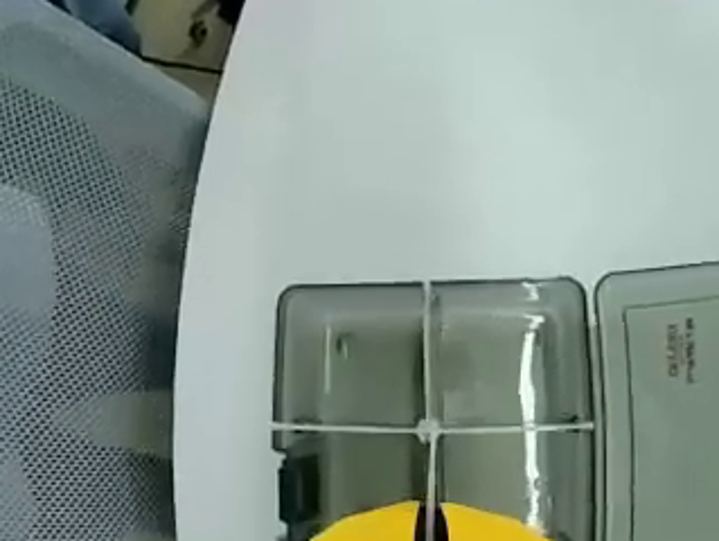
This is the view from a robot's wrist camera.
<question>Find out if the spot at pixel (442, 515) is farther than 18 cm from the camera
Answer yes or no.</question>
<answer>No.</answer>
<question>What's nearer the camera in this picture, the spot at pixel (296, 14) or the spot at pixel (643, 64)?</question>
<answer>spot at pixel (643, 64)</answer>
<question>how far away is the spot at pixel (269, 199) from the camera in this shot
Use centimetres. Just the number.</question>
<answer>25</answer>
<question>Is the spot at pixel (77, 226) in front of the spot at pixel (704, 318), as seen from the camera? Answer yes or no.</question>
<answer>No.</answer>
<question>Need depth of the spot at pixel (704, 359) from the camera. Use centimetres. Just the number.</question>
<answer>13</answer>
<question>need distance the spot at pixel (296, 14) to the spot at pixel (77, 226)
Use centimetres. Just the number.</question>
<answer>20</answer>
